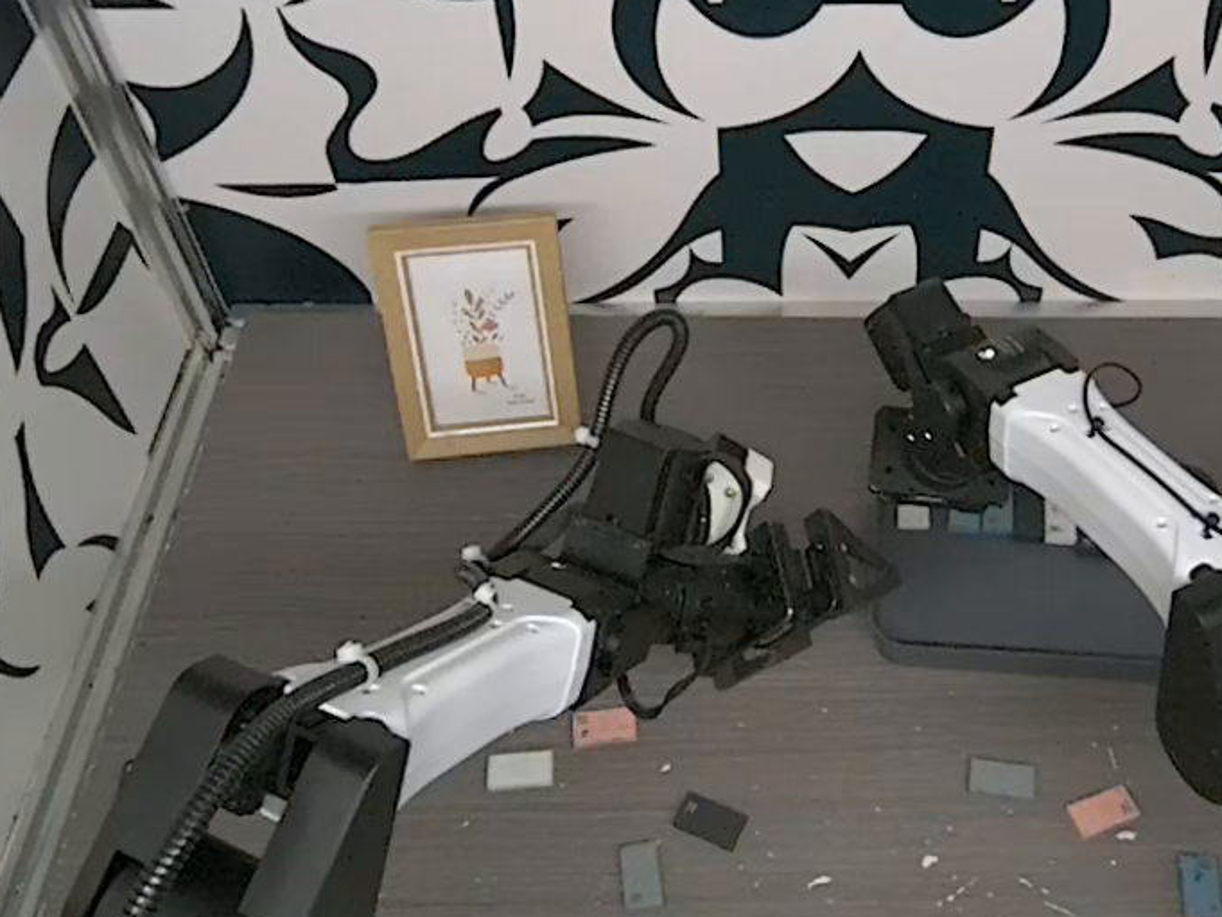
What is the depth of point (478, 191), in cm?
116.8
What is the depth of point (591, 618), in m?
0.672
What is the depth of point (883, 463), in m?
0.984
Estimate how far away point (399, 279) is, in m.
1.047
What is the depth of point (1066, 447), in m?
0.761
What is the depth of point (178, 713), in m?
0.501
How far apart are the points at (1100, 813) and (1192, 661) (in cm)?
30.3
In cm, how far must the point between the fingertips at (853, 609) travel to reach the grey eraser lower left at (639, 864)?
22.0
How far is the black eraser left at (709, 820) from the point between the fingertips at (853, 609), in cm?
18.0
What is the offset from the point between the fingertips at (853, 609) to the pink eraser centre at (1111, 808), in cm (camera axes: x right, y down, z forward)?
17.7, 13.9, 2.8
